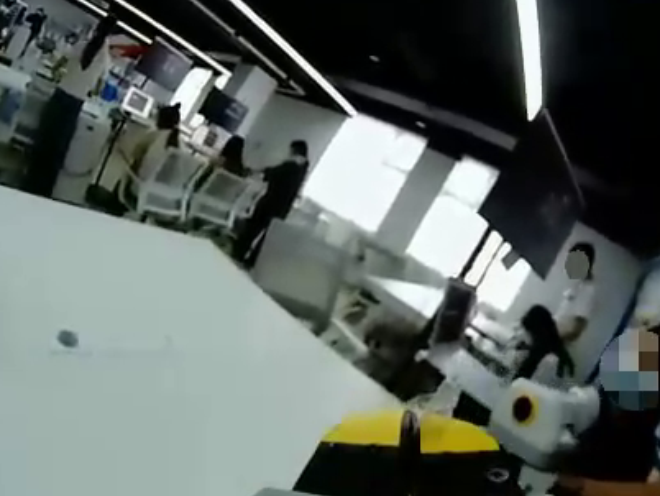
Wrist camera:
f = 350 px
- In terms of distance to the camera, which is greater: the spot at (314,284) or the spot at (435,252)?
- The spot at (435,252).
- what is distance of the spot at (462,219) to the camera
No need to be exact. Don't use digits.
- Four hundred fifty-four centimetres.
- Estimate the real-world distance between the spot at (194,303) and the spot at (435,252). No need to be exact. Don't use digits.
- Four hundred twenty-three centimetres.
- What's the camera depth reading for the spot at (194,303)? No need to be exact. Don't use digits.
- Eighty centimetres.
- Does the camera see the spot at (398,137) at a greater distance than the spot at (189,309)?
- Yes.
